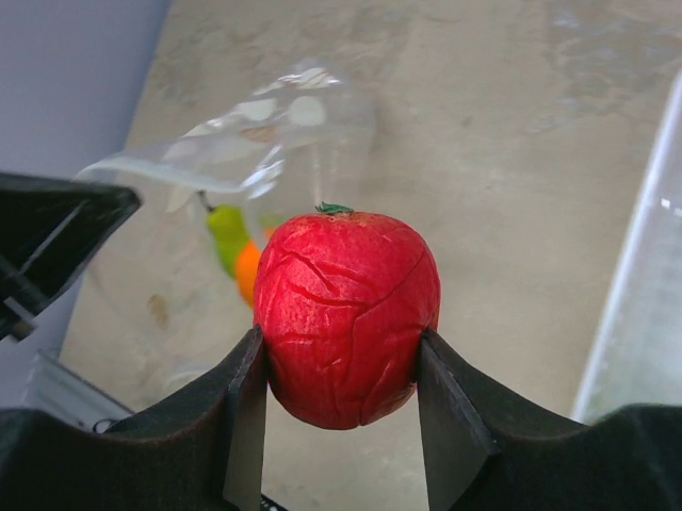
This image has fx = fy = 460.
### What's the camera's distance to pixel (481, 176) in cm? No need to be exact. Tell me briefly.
From the viewpoint of this photo, pixel (481, 176) is 38 cm away.

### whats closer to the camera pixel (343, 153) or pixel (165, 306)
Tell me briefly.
Of pixel (343, 153) and pixel (165, 306), the camera is closer to pixel (343, 153).

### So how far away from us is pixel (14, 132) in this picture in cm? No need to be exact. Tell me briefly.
The z-distance from the camera to pixel (14, 132) is 56 cm.

